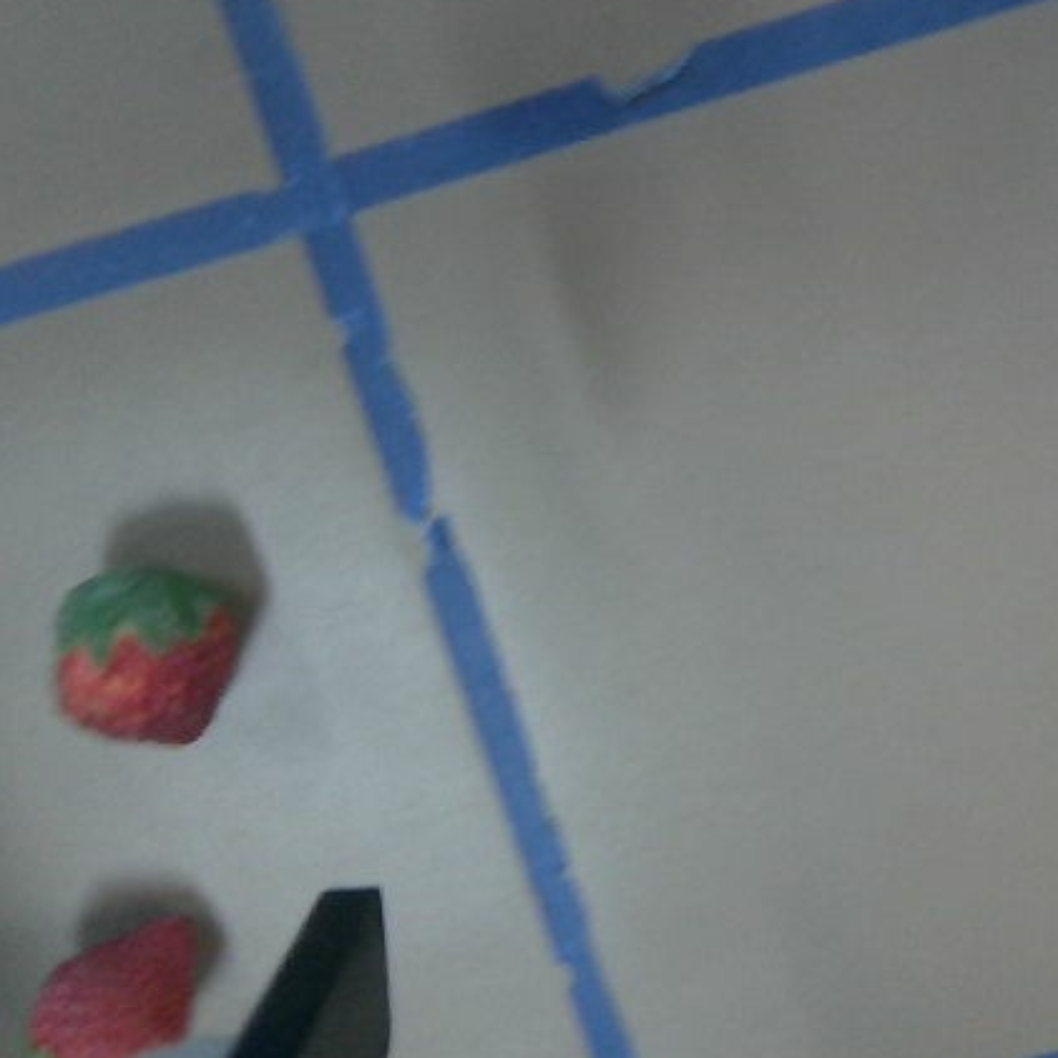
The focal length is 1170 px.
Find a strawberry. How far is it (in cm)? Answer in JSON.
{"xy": [147, 634], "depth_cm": 20.4}
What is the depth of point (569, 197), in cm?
20.9
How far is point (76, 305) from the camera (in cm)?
21.2
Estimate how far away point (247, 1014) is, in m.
0.260
